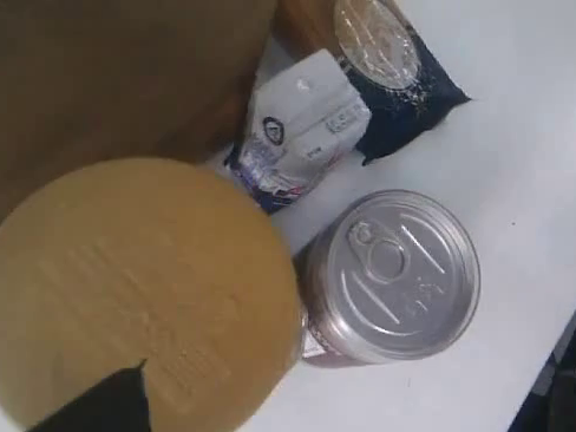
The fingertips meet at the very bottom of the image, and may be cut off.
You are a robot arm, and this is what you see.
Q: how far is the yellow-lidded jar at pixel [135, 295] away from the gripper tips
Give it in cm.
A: The yellow-lidded jar at pixel [135, 295] is 8.7 cm away.
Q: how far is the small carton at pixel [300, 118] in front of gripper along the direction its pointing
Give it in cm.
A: About 17.1 cm along the axis.
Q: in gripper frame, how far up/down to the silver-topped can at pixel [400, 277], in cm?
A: The up/down offset of the silver-topped can at pixel [400, 277] from the tool axis, in the tool frame, is 2.4 cm down.
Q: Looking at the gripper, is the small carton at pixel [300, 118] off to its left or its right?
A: Looks like left.
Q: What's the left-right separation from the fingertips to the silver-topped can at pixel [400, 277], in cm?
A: That's 2.2 cm right.
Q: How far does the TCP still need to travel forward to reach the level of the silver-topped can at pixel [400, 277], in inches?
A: Around 5.1 in to go.
